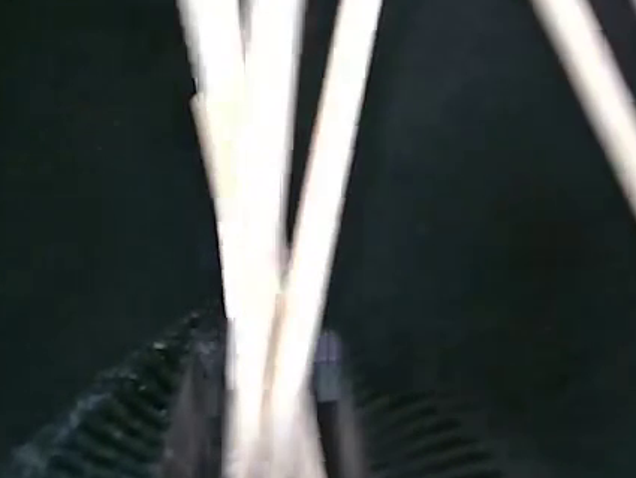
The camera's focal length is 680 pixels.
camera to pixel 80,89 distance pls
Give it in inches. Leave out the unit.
4.5

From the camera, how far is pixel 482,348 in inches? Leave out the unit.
5.5

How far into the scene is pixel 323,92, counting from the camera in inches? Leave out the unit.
4.6

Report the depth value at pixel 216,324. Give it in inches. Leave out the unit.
4.8

